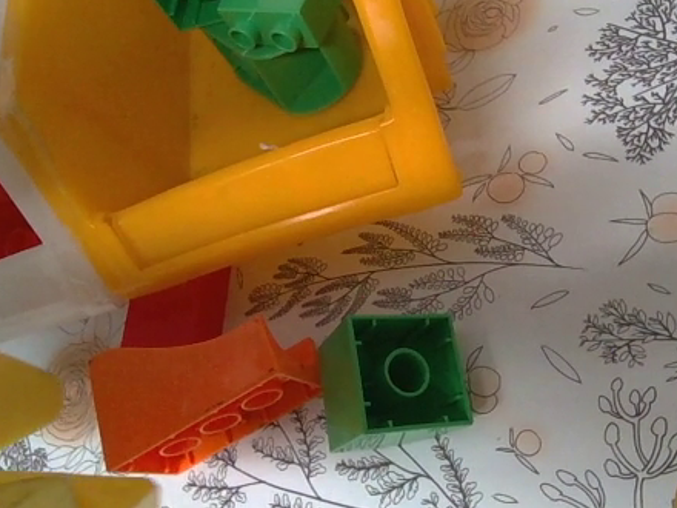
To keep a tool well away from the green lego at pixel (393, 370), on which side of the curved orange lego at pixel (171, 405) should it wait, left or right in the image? Left.
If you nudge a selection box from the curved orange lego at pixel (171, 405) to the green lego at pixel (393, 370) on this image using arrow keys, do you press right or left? Right.
